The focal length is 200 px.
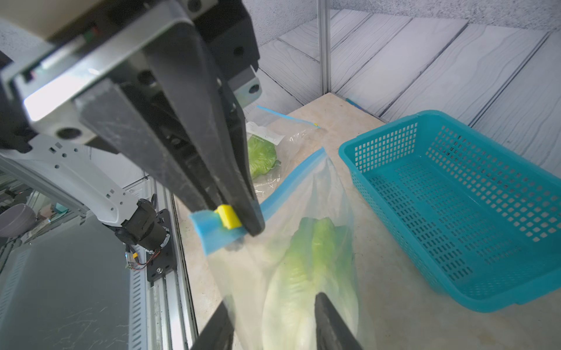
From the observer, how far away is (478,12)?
370mm

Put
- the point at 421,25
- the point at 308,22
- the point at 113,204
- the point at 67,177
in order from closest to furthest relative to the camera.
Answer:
the point at 67,177 → the point at 113,204 → the point at 421,25 → the point at 308,22

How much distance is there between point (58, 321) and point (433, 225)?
2.824 ft

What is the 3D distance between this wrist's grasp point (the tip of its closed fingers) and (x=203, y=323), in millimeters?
390

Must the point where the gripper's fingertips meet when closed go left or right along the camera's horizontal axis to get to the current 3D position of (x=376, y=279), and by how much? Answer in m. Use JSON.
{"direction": "right", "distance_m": 0.186}

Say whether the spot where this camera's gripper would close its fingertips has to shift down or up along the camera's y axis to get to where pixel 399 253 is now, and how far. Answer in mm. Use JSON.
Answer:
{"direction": "down", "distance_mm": 73}

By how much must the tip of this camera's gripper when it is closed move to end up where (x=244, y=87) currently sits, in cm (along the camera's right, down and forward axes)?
(-2.0, -10.5, 2.1)

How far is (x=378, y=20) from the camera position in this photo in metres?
0.527

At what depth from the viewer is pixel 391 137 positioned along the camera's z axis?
0.462 meters

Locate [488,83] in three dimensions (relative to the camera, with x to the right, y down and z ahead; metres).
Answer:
(0.422, -0.192, 0.392)

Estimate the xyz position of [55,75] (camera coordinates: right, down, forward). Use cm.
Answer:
(-7.8, -3.7, 7.0)

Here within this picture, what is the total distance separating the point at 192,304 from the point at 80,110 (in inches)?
18.04

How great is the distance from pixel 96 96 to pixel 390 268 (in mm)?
448

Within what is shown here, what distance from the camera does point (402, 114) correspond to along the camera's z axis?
1.870 ft

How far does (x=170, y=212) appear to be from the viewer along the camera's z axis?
1.869 ft

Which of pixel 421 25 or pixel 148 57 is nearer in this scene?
pixel 148 57

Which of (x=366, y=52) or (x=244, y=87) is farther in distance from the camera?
(x=366, y=52)

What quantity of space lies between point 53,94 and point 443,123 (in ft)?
1.887

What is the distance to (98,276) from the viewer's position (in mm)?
502

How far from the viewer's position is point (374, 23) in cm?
53.9

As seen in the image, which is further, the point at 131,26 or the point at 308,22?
the point at 308,22

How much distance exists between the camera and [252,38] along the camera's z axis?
0.100m

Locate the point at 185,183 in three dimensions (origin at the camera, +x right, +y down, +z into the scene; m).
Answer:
(-0.040, -0.001, 0.087)

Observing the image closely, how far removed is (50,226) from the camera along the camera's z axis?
650 millimetres

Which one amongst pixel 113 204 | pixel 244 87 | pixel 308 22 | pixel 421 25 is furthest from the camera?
pixel 308 22

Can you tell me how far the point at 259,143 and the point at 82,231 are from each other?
0.612 m
